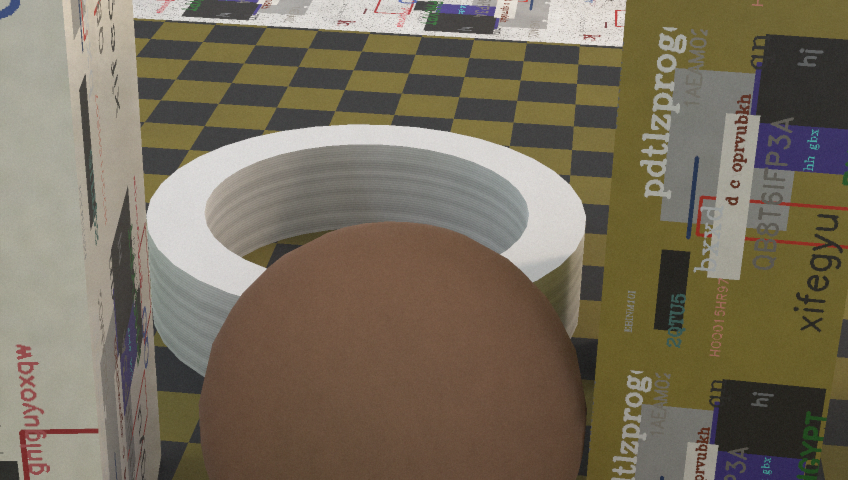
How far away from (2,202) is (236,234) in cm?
18.0

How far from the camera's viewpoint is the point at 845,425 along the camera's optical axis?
0.33 metres

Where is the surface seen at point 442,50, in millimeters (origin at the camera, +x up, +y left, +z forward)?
(65, -6, 538)

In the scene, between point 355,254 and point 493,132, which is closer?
point 355,254

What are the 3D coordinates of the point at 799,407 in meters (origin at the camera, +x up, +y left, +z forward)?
(-0.027, -0.061, 0.252)

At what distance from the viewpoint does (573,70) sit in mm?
523

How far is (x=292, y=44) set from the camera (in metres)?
0.54

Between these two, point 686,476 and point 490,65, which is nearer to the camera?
point 686,476

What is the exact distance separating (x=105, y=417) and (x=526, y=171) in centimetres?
17.5

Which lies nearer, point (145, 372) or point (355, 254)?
point (355, 254)

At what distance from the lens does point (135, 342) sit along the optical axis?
0.27 metres

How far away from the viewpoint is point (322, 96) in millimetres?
497

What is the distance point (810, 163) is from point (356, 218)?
7.58 inches

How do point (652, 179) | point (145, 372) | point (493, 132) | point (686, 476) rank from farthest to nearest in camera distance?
point (493, 132)
point (145, 372)
point (686, 476)
point (652, 179)

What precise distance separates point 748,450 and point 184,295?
136 mm

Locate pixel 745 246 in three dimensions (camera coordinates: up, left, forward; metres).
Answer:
(-0.001, -0.050, 0.241)

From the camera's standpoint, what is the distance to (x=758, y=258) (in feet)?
0.79

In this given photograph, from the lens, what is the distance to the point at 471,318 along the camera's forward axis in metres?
0.25

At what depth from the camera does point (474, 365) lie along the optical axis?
0.797ft

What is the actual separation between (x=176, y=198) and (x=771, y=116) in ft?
0.58

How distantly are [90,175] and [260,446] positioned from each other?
0.05 m

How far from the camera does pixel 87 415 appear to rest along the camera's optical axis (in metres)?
0.23

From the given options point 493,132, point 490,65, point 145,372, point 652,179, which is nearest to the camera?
point 652,179
